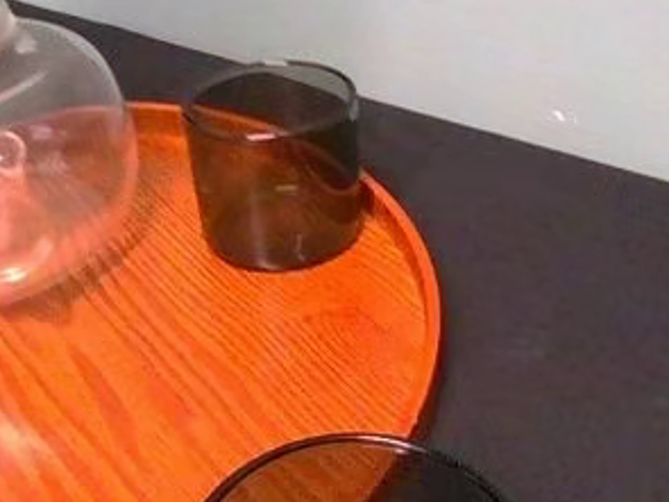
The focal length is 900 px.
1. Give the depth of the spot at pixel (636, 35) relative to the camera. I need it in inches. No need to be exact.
15
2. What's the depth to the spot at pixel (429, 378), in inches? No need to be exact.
11
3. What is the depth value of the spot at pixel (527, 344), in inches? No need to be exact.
12
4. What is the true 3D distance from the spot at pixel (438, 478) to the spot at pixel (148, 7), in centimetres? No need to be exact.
48
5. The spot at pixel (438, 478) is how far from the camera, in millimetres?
184
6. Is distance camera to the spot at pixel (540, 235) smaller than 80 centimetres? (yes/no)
Yes.
